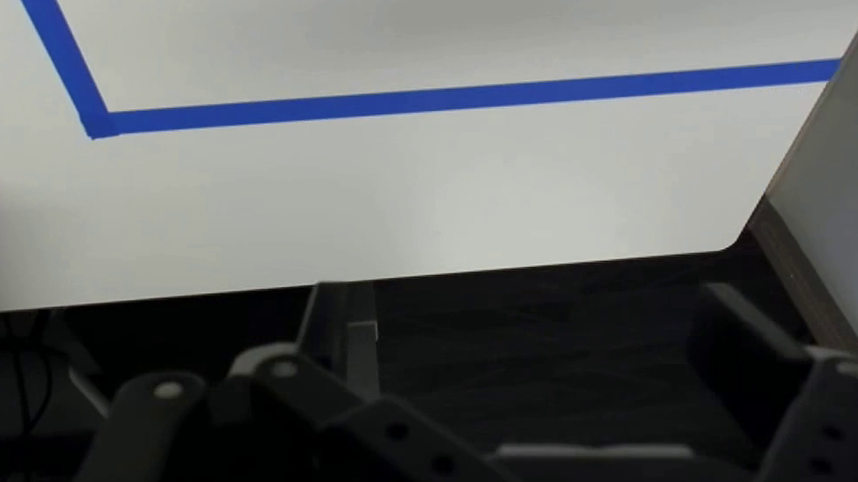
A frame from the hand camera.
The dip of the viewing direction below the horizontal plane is 38°.
